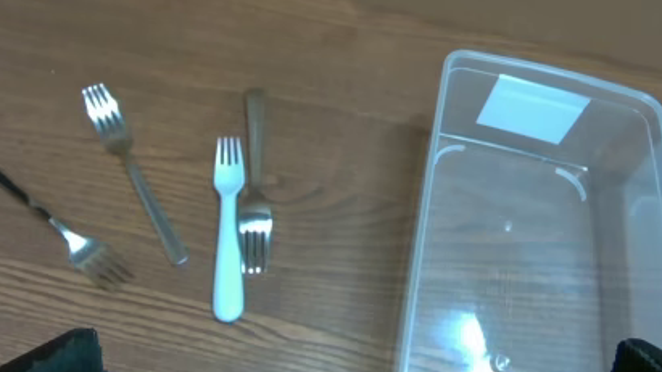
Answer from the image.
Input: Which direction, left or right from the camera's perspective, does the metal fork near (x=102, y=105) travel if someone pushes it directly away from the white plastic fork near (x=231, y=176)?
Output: left
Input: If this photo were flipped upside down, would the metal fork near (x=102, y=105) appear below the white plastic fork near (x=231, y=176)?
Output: yes
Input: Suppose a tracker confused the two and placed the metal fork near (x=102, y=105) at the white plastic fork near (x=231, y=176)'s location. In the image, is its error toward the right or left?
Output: right
